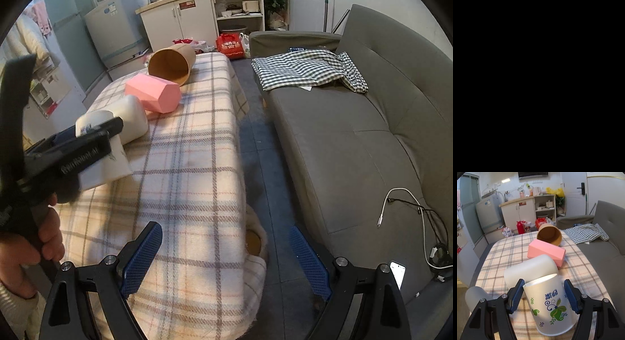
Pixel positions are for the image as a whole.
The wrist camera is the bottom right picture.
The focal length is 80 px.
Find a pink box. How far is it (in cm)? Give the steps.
Position in the image: (547, 252)
Endpoints: (528, 247), (564, 258)
Span in the image = sqrt((564 - 528)^2 + (258 - 247)^2) = 38 px
Real span ≈ 10.0 cm
Depth = focal length * real span / span in the image = 80 * 10.0 / 38 = 21.1 cm
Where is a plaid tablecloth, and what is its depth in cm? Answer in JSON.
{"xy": [505, 254], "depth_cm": 29.9}
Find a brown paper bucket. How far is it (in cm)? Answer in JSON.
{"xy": [549, 235], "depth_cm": 32.4}
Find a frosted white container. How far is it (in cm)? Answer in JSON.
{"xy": [531, 270], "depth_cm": 14.3}
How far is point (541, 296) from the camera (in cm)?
8.3
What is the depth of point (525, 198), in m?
1.241
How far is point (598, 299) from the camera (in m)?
0.140
